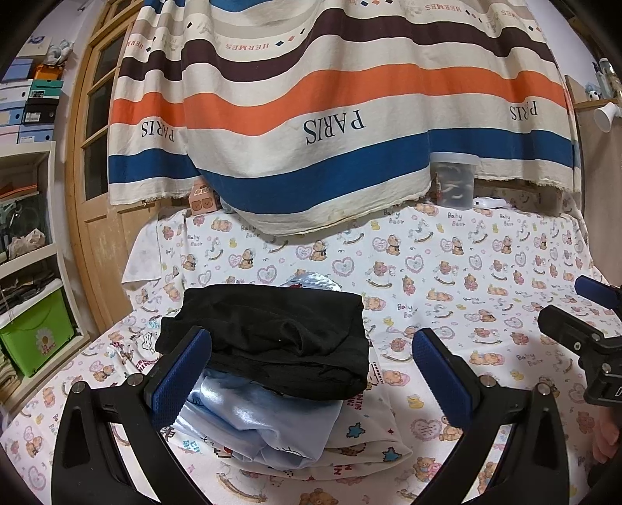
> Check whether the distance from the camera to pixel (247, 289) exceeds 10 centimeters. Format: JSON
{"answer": true}
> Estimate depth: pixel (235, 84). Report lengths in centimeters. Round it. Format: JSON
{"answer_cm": 32}
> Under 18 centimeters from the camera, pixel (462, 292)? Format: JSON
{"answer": false}
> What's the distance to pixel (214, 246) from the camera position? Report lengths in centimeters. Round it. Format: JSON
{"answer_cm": 45}
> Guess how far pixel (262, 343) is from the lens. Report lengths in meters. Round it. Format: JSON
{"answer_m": 0.17}
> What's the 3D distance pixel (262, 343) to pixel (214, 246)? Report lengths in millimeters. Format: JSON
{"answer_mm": 326}
